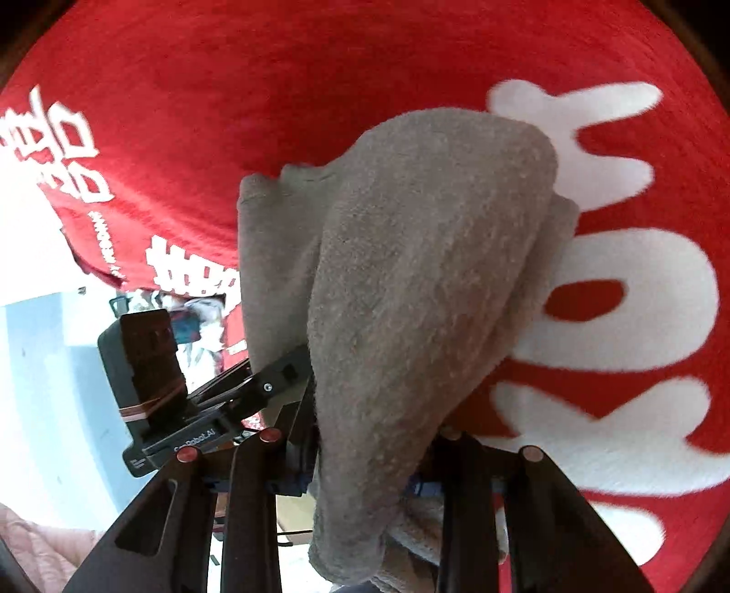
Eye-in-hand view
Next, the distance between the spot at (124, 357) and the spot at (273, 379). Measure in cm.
10

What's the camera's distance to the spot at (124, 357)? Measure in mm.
127

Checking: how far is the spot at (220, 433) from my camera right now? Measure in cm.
13

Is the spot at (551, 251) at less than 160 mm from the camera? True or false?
true

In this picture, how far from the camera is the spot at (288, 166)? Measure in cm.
21

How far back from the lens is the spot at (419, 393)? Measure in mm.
75

